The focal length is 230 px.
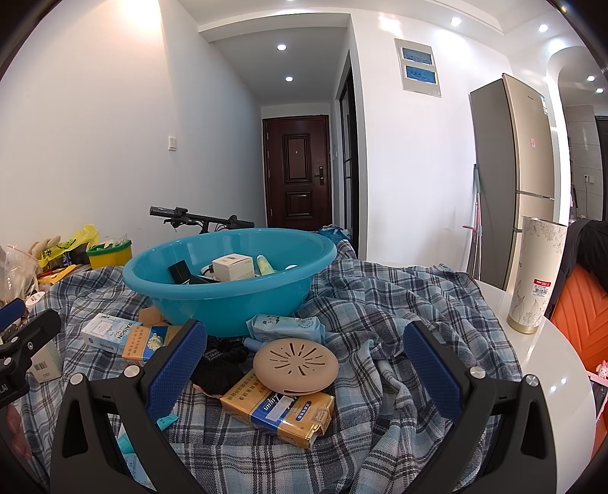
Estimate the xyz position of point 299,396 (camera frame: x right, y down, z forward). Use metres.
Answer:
(-0.003, 0.123, 0.175)

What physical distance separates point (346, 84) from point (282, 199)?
95.73 inches

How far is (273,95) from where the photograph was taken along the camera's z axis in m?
3.225

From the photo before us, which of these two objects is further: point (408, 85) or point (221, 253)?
point (408, 85)

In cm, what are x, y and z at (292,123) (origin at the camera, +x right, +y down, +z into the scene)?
(-18.1, -238.4, 379.4)

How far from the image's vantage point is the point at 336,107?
9.665 feet

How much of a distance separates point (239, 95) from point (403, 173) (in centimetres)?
232.0

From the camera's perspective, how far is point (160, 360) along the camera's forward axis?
6.6 cm

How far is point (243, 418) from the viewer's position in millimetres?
159

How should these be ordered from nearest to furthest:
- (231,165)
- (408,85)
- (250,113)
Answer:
(408,85), (231,165), (250,113)

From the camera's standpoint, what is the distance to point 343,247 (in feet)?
1.834

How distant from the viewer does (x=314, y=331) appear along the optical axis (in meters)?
0.237

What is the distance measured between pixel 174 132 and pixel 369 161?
133.3 centimetres

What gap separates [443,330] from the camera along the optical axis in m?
0.209

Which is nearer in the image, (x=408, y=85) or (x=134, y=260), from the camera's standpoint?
(x=134, y=260)

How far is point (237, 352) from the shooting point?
0.219 metres

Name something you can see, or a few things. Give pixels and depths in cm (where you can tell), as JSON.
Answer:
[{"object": "round disc", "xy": [295, 364], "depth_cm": 20.1}, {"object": "tall canister", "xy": [536, 274]}, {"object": "wipes packet", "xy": [287, 326], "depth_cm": 24.6}]

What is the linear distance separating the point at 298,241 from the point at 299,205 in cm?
387.8
